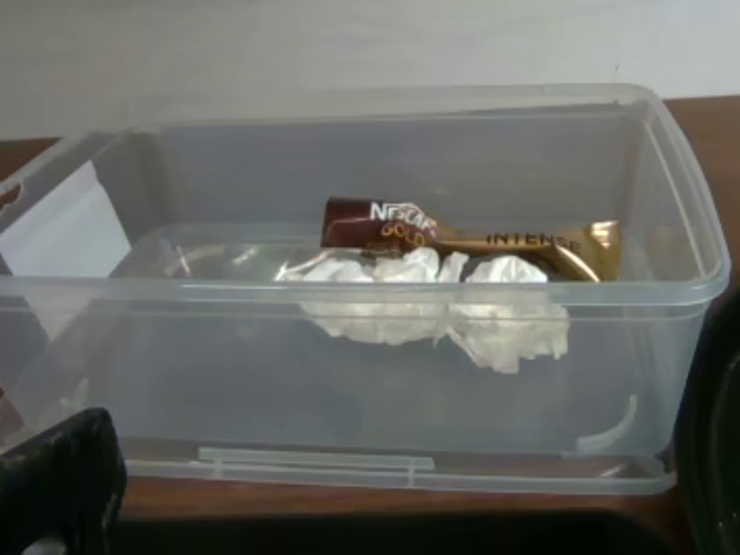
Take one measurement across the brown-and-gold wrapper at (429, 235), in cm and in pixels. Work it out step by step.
Physical size: about 16.6 cm
Edges: (322, 226), (620, 252)
Size in the image = sqrt((620 - 322)^2 + (252 - 226)^2) = 299 px
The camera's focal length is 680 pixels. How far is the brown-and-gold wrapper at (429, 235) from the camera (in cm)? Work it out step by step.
Depth = focal length * physical size / size in the image = 680 * 16.6 / 299 = 37.8 cm
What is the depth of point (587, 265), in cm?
37.0
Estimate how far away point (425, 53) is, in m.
0.602
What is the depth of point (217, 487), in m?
0.292
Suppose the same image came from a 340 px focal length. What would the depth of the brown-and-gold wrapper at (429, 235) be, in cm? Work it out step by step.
Depth = focal length * physical size / size in the image = 340 * 16.6 / 299 = 18.9 cm
